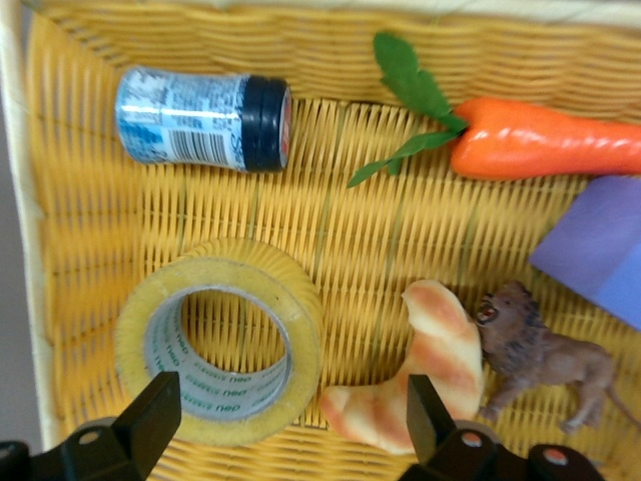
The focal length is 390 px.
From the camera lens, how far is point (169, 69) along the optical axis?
0.670ft

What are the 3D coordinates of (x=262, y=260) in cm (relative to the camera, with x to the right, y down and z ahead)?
(-3.6, 1.1, 23.5)

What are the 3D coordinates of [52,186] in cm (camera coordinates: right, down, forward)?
(-13.7, -2.8, 19.4)

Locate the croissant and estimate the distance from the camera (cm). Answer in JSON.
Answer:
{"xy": [451, 359], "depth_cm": 21.8}

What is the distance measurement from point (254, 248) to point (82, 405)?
0.14 metres

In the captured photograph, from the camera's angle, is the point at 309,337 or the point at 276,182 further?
the point at 276,182

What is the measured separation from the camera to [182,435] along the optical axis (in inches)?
8.56

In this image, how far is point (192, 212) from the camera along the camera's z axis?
24.2cm

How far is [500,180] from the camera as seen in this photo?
226mm

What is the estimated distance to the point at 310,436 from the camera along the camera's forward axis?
26.7 cm

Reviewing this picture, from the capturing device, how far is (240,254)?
9.17 inches

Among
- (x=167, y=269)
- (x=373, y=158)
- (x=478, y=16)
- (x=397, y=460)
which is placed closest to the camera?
(x=478, y=16)

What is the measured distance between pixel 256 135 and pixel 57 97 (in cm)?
10.0

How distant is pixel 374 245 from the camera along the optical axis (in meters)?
0.24

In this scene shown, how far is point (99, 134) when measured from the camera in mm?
210

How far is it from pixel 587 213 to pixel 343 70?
5.95 inches

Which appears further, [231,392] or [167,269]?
[231,392]

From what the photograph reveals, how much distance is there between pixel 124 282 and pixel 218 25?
16.4 centimetres
